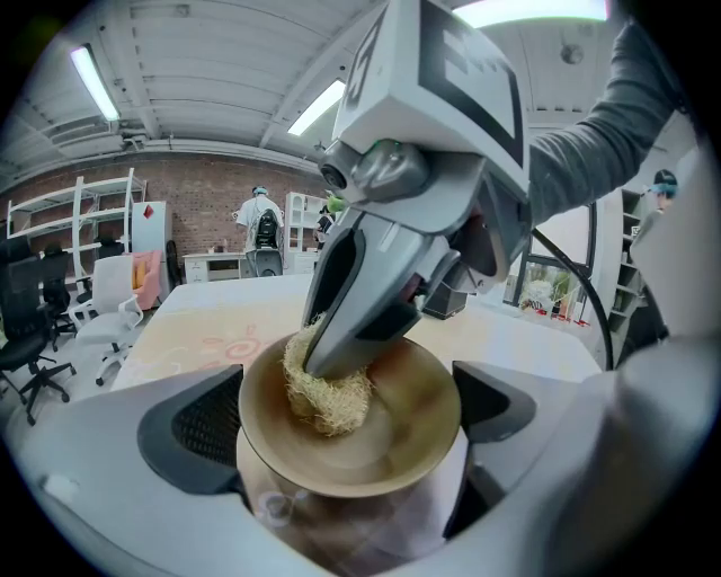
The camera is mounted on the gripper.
- In this image, is the point at (439,328) over 2 feet away from the camera?
- Nope
- From where this photo was taken, how far away is the point at (242,267)?
- 8.2 feet
- Looking at this photo, what's the depth of the point at (268,192)?
- 9.5 feet
